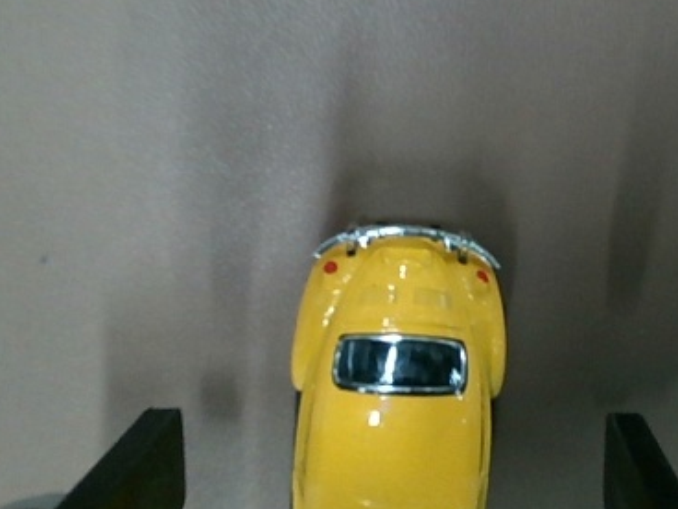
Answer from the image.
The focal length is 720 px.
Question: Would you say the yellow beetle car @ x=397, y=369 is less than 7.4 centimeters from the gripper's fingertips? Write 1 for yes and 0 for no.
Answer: 1

